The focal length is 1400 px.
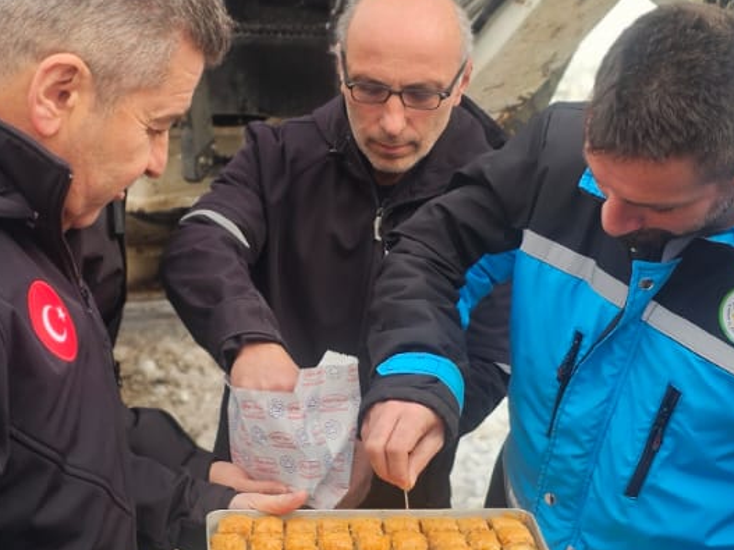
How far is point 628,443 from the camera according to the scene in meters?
2.51

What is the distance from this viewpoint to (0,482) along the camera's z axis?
5.36 feet

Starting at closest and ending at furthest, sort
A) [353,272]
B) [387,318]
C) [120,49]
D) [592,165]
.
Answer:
1. [120,49]
2. [592,165]
3. [387,318]
4. [353,272]

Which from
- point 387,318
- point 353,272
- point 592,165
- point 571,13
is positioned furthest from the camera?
point 571,13

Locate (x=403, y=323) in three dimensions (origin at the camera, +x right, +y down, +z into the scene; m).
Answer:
(0.07, 0.10, 2.74)

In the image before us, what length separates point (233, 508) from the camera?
2.58 meters

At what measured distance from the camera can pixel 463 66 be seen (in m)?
3.11

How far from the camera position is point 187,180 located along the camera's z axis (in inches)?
227

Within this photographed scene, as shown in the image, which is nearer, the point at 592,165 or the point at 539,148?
the point at 592,165

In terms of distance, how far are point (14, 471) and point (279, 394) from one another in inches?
43.7

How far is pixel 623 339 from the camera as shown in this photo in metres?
2.50

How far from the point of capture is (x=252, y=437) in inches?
109

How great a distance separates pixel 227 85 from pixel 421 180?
2533 mm

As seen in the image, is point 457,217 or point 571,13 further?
point 571,13

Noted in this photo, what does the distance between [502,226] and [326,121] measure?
2.07 feet

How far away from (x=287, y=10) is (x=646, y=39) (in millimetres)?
3177

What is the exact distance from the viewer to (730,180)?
2.28m

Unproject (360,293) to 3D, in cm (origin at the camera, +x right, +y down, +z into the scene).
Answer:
(-2, 4, 330)

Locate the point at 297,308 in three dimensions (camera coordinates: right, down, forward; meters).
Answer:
(-0.17, 0.08, 3.37)

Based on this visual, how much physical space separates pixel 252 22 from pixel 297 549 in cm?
308

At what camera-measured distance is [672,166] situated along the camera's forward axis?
7.30 ft

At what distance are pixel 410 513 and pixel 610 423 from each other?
0.46m

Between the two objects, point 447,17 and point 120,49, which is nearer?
point 120,49
